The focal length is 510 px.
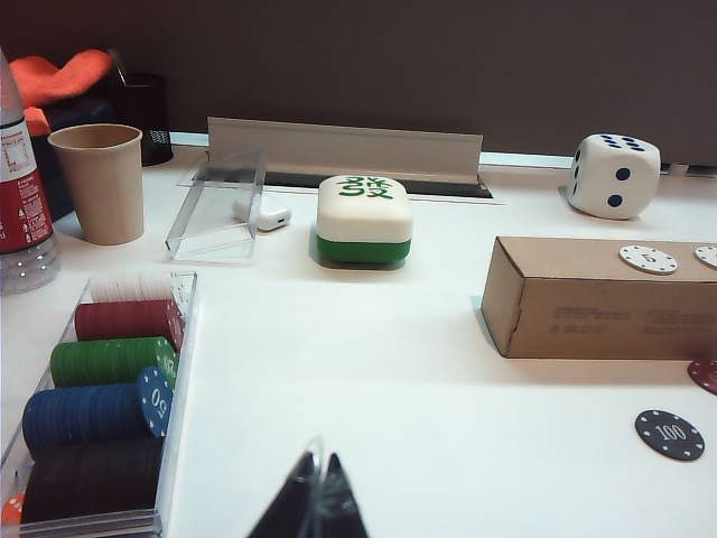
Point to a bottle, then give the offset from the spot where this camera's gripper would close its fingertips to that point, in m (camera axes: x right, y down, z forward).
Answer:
(17, 189), offset (-0.238, -0.095, 0.265)

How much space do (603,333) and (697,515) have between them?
128mm

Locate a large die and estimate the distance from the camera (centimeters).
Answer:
[614, 174], 58.1 centimeters

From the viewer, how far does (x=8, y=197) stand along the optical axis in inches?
14.03

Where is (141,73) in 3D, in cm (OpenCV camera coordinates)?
(-29.7, -25.9, 67.1)

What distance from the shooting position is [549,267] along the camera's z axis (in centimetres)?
34.9

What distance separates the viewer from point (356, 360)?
1.159ft

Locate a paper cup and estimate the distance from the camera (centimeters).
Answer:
[98, 183], 43.5 centimeters

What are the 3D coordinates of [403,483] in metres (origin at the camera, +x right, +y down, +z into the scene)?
(0.019, 0.113, 0.269)

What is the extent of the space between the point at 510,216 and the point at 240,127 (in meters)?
0.371

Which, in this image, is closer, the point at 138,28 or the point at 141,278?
the point at 141,278

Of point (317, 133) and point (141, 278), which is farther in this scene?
point (317, 133)

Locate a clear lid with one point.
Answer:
(219,207)

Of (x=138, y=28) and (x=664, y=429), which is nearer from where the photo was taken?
(x=664, y=429)

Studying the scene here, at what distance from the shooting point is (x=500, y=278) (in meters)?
0.373

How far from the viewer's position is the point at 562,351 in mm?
367

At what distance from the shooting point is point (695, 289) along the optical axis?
350 millimetres

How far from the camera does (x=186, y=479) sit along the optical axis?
0.263m

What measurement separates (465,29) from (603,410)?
0.518 meters

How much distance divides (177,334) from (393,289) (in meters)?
0.182

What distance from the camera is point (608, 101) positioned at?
711 millimetres

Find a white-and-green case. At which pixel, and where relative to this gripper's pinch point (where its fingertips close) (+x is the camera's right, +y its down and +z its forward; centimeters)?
(363, 219), offset (0.5, -8.2, 34.1)

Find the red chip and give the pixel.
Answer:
(706, 374)
